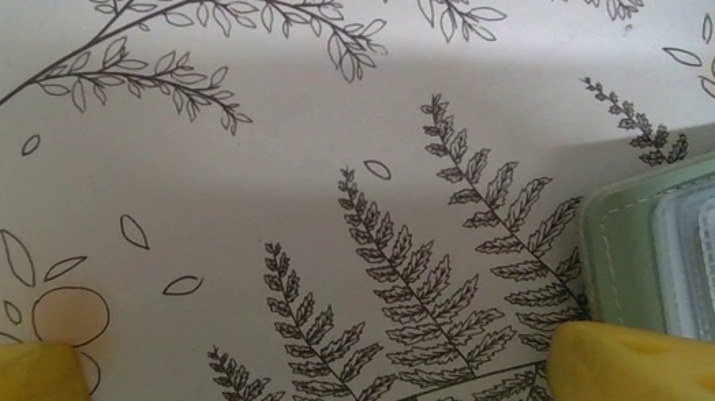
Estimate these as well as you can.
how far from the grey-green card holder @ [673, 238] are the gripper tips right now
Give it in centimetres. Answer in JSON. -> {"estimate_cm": 6.2}
